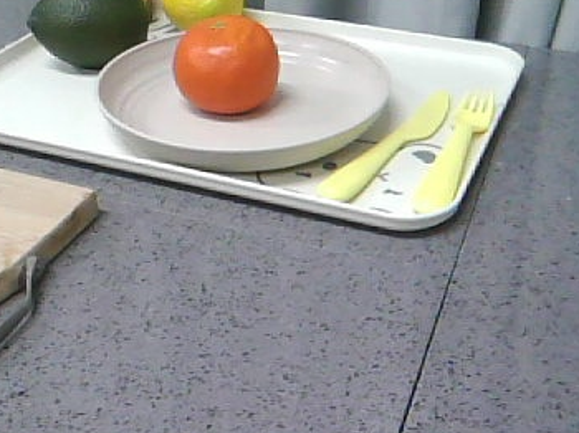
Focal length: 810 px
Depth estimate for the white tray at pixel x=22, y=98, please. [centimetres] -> It's roughly 59.5 centimetres from the lens.
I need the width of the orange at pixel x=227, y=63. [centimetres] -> Best guess: 6.9 centimetres.
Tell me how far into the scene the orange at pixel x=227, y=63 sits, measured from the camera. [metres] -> Roughly 0.525 metres from the viewpoint.
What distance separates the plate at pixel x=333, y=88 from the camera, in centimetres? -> 58.9 centimetres.
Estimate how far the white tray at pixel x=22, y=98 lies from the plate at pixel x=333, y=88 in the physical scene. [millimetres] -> Looks like 226 millimetres.
